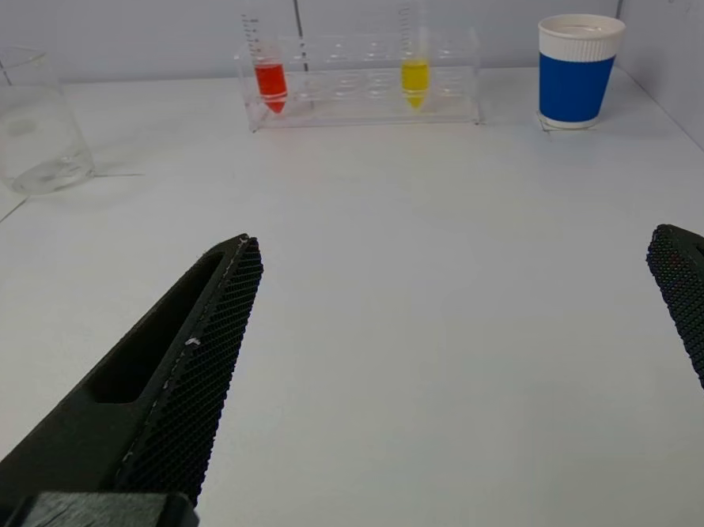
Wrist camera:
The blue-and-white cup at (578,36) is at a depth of 0.446 metres.
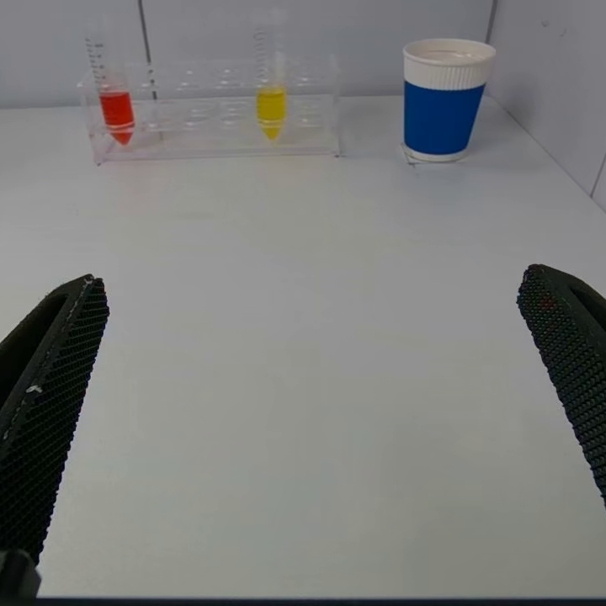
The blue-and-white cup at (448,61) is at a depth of 0.487 metres.
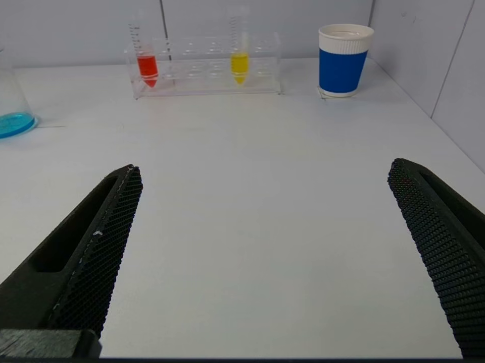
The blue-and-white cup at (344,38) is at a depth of 0.446 metres.
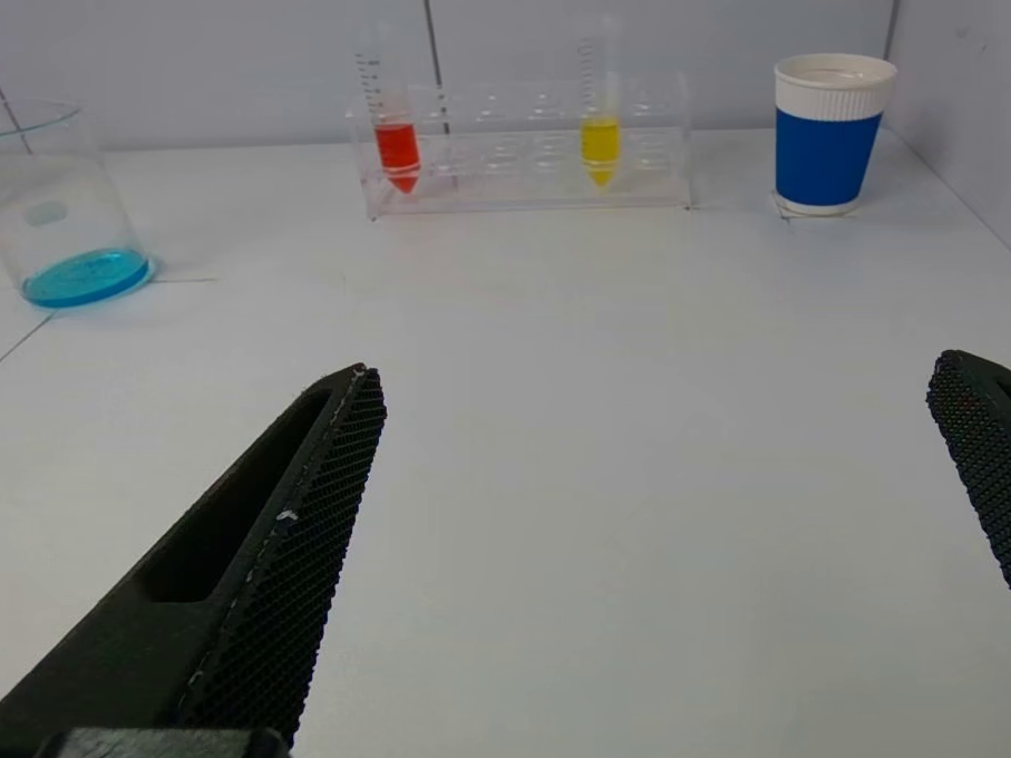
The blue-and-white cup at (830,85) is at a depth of 0.446 metres.
